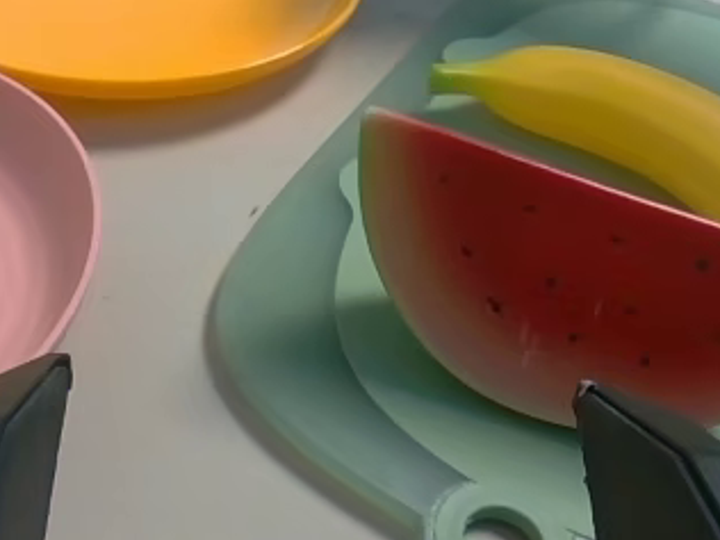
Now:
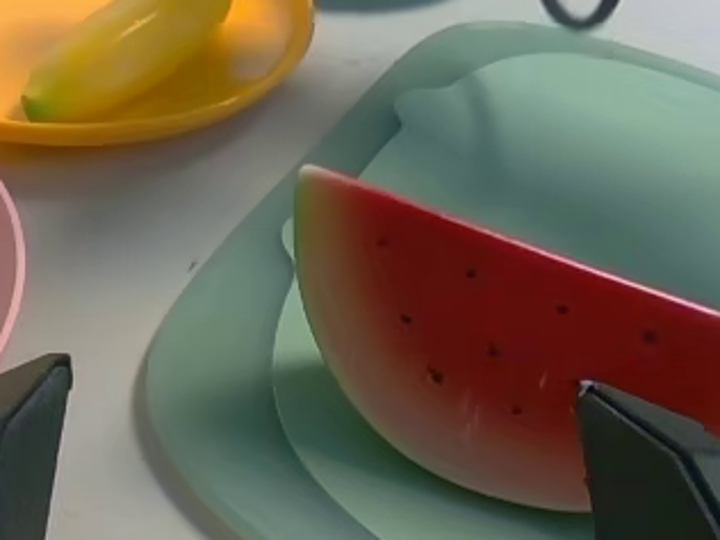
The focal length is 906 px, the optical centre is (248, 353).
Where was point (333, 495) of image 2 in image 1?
[397, 421]
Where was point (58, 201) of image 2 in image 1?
[124, 152]
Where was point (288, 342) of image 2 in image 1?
[350, 277]
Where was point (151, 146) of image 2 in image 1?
[210, 99]
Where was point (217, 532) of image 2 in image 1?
[289, 454]
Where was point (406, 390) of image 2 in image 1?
[467, 320]
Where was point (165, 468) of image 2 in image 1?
[237, 397]
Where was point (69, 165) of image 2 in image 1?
[132, 118]
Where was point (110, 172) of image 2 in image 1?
[172, 124]
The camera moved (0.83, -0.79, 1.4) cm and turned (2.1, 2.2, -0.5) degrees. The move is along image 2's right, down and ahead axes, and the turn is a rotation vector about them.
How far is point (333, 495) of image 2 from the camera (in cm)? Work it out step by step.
Match in image 1: (397, 421)
Lens distortion: small
Without the rotation = (397, 421) rotated by (-2.1, -2.2, 0.5) degrees = (361, 455)
Disparity in y = 455 - 495 = -40 px
Pixels from centre = 455 - 353 = 102 px
Depth = (focal length * move down - pixels from centre * move ahead) / disparity = (906 * (-0.79) - 102 * 1.4) / (-40) = (-715.74 - 142.8) / (-40) = -858.54 / (-40) = 21.5 cm
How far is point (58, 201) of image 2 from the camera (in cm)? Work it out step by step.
Match in image 1: (124, 152)
Lens distortion: small
Without the rotation = (124, 152) rotated by (-2.1, -2.2, 0.5) degrees = (91, 184)
Disparity in x = 91 - 58 = 33 px
Pixels from centre = 91 - 248 = -157 px
Depth = (focal length * move right - pixels from centre * move ahead) / disparity = (906 * 0.83 - (-157) * 1.4) / 33 = (751.98 - (-219.8)) / 33 = 971.78 / 33 = 29.4 cm
